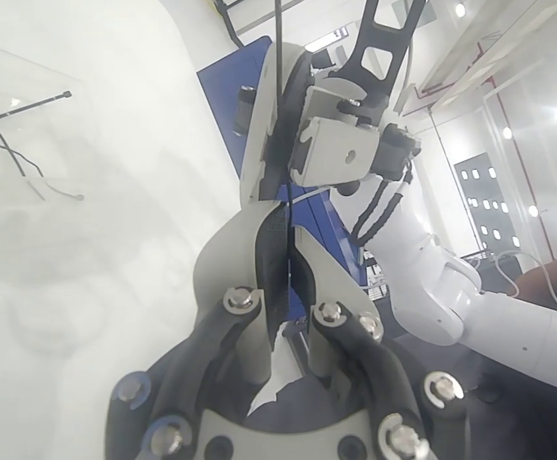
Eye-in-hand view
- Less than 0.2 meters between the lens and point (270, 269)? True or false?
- true
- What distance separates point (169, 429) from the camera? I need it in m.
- Close to 0.061 meters.
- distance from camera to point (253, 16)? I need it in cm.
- Estimated at 413.5 centimeters.
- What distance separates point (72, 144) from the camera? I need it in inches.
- The camera is 11.2 inches from point (72, 144).
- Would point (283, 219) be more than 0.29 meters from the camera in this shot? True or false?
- false
